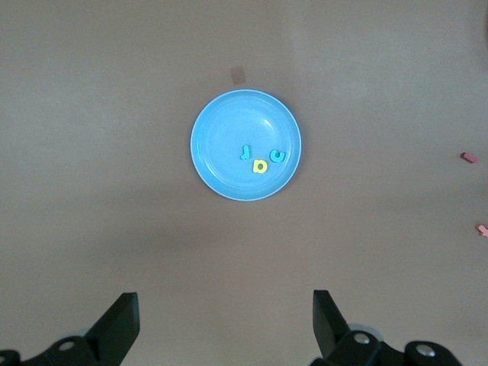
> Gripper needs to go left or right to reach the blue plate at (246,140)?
My answer: right.
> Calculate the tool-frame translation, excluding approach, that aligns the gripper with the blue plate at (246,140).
It's 1.0 cm to the right and 11.2 cm up in the gripper's frame.
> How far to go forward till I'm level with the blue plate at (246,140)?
Roughly 39.0 cm.
